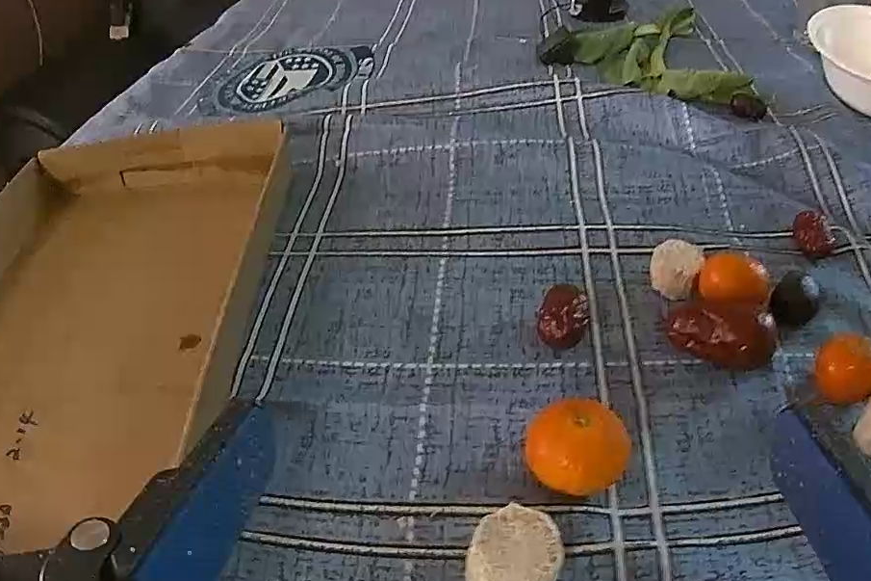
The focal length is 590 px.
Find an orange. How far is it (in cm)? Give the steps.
Position in the image: (576, 442)
Endpoints: (526, 429), (627, 462)
Span in the image = √((627 - 526)² + (462 - 429)²) = 106 px
Real span ≈ 3.6 cm
Depth = focal length × real span / span in the image = 590 × 3.6 / 106 = 20.0 cm
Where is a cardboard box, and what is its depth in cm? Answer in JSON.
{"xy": [69, 356], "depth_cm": 22.3}
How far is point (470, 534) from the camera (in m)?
0.181
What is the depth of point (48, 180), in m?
0.314
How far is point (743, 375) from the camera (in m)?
0.234
